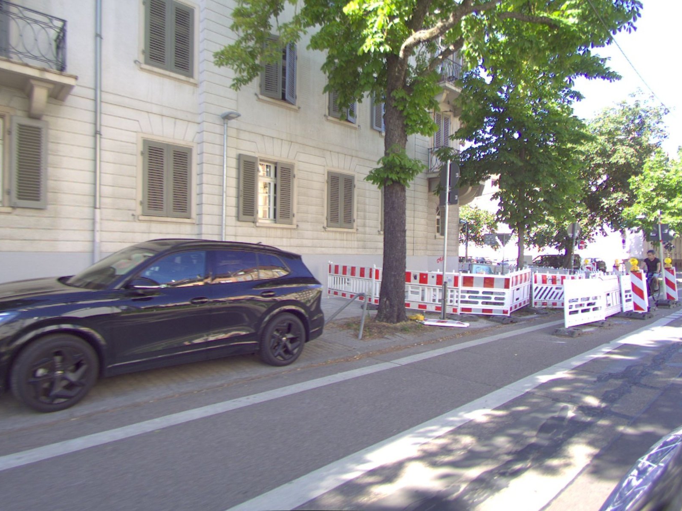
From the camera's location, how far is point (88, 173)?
27.9 ft

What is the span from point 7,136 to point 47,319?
590cm

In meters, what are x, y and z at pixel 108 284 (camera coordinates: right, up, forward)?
(-2.42, -0.29, 4.25)

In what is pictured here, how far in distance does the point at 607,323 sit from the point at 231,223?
909 centimetres

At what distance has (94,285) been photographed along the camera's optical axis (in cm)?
432

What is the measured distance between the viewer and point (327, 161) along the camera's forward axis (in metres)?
13.0

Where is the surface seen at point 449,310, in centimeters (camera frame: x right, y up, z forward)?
(251, -123, 1012)

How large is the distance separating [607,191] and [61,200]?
116ft

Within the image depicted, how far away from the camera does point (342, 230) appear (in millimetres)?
13446

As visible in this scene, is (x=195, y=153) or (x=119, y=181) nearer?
(x=119, y=181)

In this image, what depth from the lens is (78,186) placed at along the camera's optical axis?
8.39 meters

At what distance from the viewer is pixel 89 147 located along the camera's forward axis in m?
8.50

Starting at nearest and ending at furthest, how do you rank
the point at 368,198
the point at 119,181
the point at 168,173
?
the point at 119,181, the point at 168,173, the point at 368,198

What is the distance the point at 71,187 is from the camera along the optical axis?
8.31 metres

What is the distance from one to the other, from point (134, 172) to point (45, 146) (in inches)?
69.1

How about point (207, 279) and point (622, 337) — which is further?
point (622, 337)

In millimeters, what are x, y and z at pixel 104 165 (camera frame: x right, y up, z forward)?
(-5085, 1871, 8738)

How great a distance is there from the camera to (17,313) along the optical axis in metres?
3.65

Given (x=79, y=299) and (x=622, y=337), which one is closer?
(x=79, y=299)

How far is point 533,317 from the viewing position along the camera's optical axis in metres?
11.2

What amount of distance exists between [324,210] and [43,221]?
7308 mm

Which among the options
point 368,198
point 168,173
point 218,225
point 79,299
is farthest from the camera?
point 368,198

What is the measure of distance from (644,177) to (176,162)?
27.5 meters
